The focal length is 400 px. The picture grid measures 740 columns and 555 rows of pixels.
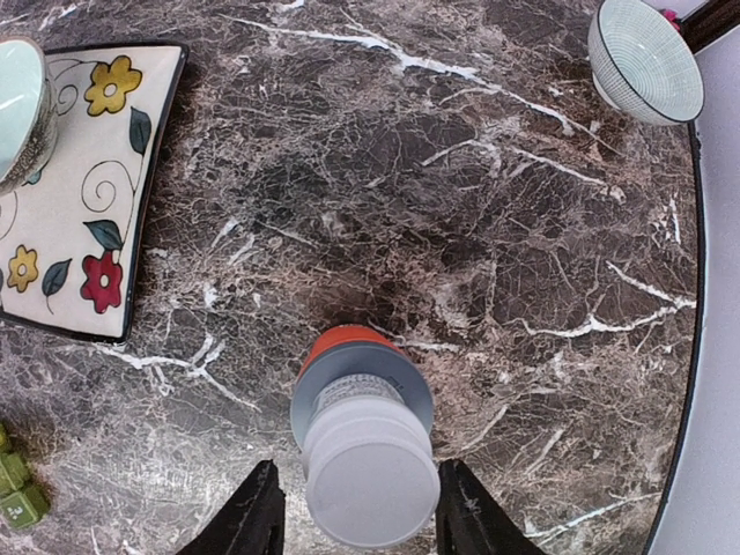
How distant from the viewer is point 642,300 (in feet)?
0.839

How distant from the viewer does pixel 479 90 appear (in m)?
0.253

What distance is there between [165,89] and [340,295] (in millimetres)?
179

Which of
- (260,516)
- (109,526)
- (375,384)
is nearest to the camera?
(260,516)

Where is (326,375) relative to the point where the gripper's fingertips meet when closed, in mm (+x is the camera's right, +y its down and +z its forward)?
(-11, -19, 38)

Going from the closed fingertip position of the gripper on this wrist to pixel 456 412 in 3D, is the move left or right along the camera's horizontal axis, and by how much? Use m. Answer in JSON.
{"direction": "right", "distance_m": 0.063}

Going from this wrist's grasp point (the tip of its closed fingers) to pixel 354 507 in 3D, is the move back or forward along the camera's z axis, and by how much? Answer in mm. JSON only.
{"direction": "back", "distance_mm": 18}

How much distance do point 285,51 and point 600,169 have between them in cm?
24.9

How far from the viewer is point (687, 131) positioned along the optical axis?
268 millimetres

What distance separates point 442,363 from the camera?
9.58 inches

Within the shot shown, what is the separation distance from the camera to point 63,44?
0.763ft

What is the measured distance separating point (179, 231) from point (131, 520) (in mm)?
218

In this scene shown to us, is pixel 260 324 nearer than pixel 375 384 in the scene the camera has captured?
No

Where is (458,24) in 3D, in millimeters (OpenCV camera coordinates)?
(76, -194, 254)

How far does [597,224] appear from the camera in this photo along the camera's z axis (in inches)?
10.04

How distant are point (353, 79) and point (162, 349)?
0.220 m

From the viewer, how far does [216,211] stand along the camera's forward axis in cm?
23.8

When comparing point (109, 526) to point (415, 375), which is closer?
point (415, 375)

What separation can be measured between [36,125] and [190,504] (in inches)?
10.38

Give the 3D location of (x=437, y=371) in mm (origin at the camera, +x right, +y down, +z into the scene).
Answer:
(50, 59, 243)

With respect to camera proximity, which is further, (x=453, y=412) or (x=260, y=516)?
(x=453, y=412)

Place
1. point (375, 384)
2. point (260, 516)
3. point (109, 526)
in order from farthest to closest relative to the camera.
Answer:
point (109, 526), point (375, 384), point (260, 516)

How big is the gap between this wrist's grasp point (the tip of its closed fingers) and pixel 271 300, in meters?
0.159

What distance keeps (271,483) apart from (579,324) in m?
0.244

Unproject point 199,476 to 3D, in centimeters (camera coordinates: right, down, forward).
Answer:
(-10.8, 13.4, 23.0)

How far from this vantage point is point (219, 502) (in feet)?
0.753

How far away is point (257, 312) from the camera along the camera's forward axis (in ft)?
0.778
